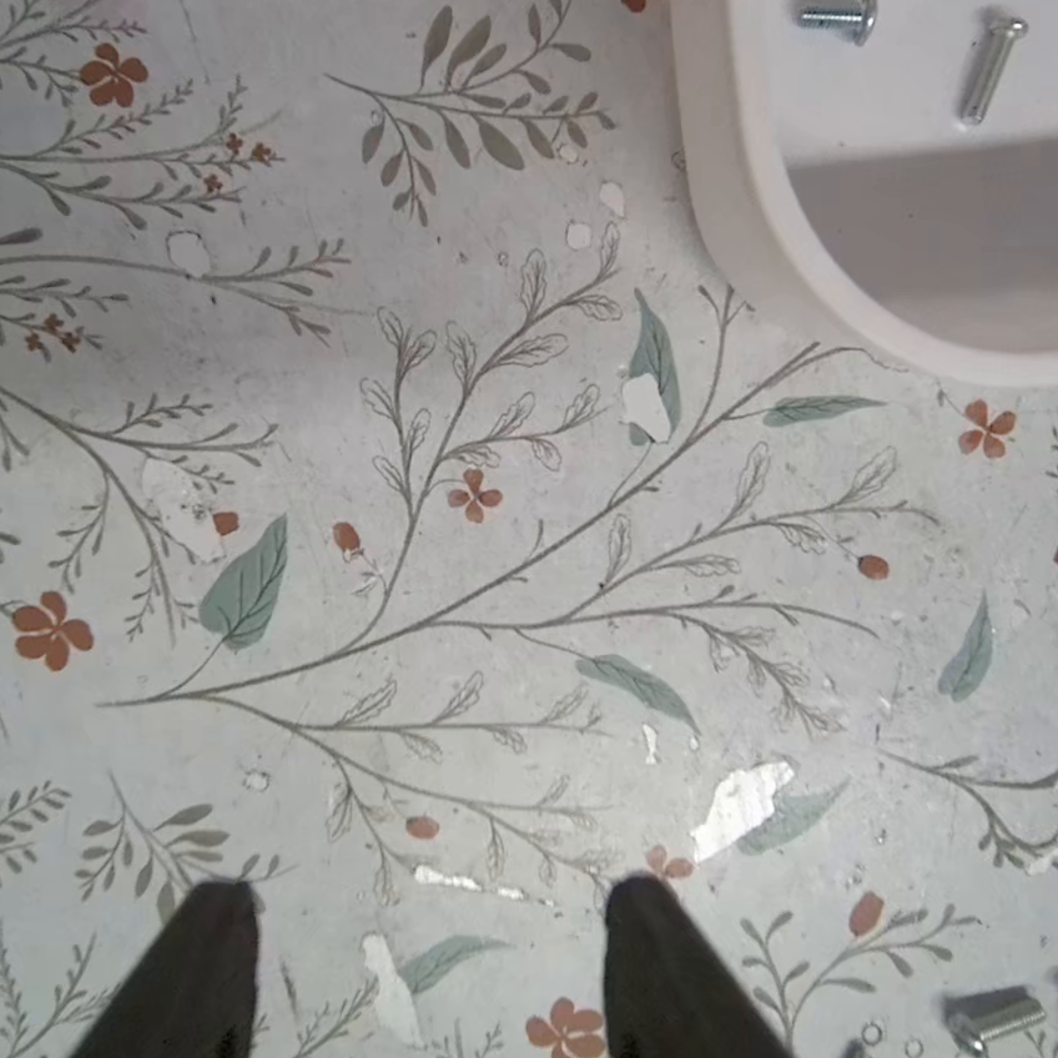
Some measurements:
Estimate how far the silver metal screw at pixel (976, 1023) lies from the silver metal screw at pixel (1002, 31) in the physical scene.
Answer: 22.9 cm.
